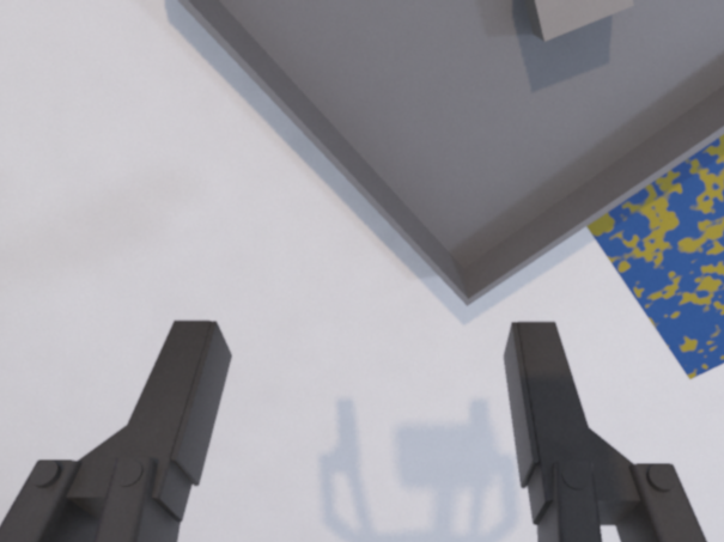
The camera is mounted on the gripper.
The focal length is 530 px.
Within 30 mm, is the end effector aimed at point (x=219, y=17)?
No.

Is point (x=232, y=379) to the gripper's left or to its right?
Left.

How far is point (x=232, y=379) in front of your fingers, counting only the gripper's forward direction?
95 mm.

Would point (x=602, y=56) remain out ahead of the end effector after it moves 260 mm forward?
No.

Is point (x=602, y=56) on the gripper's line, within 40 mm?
No.

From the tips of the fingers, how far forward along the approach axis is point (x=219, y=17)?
140 mm.

